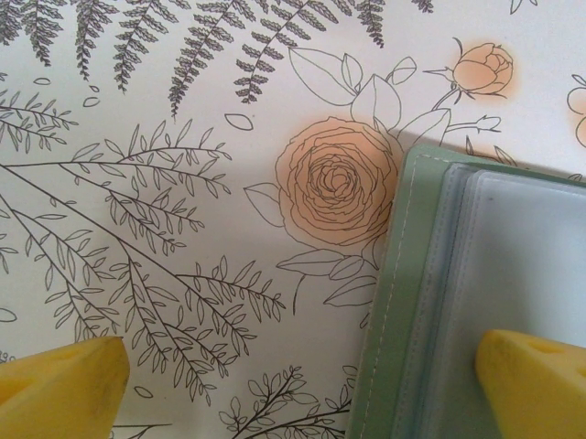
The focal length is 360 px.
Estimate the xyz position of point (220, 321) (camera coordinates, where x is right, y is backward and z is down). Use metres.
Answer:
(-0.022, -0.104, 0.030)

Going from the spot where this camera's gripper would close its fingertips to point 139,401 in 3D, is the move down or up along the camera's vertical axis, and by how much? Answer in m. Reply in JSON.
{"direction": "down", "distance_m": 0.018}

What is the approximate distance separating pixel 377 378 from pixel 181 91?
0.103 meters

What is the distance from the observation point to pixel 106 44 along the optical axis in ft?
0.365

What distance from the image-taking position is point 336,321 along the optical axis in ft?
0.341

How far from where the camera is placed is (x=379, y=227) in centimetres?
10.6

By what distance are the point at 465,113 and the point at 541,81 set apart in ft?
0.087

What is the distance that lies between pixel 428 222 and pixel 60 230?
107mm

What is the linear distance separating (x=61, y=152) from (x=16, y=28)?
43mm

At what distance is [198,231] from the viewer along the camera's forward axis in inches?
4.18

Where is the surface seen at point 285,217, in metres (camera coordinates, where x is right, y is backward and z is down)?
(-0.003, -0.107, -0.001)

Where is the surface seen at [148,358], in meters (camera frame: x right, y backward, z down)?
(-0.043, -0.103, 0.040)

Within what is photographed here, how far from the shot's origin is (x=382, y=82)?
11.0cm

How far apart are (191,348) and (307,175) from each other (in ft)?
0.201

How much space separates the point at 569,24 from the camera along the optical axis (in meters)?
0.112

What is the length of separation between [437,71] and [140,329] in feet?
0.391

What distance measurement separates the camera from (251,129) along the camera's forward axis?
10.9 centimetres

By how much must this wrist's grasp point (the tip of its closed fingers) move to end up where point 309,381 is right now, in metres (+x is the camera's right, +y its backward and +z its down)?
(0.002, -0.009, 0.012)

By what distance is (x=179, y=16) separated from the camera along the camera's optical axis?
0.367ft

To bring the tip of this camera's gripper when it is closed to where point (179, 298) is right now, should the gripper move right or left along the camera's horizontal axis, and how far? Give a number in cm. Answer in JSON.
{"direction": "left", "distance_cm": 3.6}

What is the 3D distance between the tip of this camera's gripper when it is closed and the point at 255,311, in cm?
1.9

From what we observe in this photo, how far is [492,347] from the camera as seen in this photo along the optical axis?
0.287 ft
